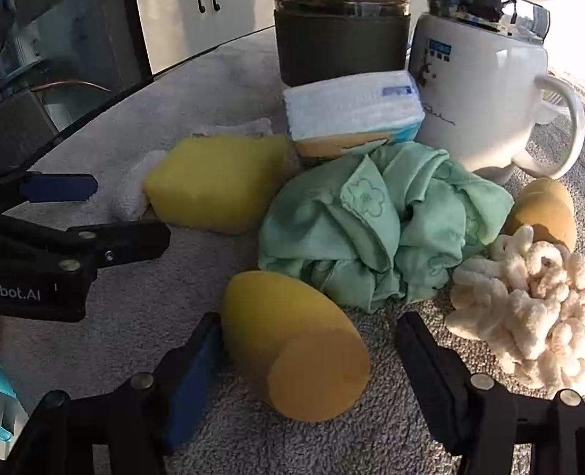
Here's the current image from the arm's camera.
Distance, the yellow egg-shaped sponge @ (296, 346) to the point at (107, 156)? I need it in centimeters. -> 24.6 centimeters.
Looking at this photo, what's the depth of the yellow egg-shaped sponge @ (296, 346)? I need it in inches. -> 3.3 inches.
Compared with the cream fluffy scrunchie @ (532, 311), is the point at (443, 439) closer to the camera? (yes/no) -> Yes.
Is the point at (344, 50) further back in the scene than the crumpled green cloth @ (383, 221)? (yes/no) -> Yes.
